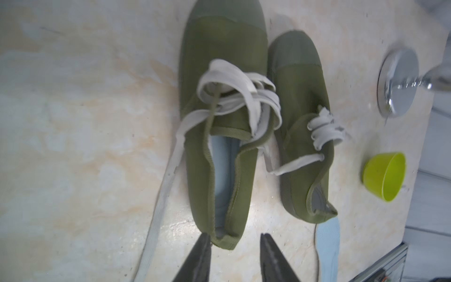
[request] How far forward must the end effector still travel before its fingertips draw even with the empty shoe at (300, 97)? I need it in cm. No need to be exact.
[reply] 15
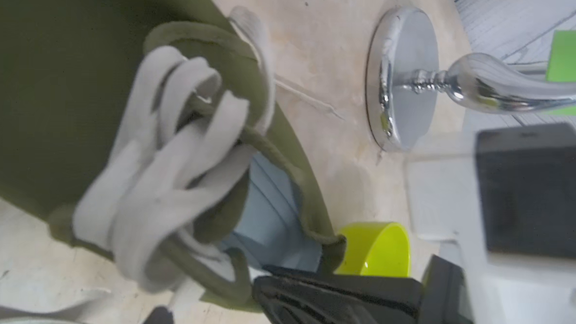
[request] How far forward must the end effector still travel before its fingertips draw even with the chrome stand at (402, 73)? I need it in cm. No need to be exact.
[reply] 26
